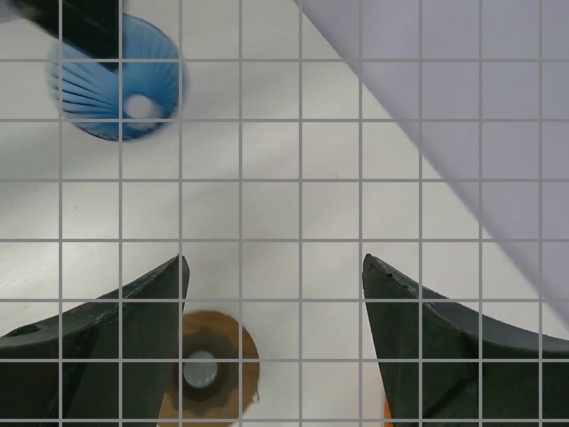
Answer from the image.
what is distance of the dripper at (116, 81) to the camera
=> roughly 0.279 m
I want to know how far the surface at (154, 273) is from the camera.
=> roughly 0.119 m
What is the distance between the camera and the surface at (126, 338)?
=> roughly 0.087 m
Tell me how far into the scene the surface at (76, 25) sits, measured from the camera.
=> roughly 0.230 m
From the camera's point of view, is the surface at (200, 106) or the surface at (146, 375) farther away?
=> the surface at (200, 106)
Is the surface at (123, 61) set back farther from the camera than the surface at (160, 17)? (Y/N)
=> N
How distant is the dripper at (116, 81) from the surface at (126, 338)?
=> roughly 0.257 m
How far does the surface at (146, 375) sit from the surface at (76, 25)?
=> roughly 0.239 m
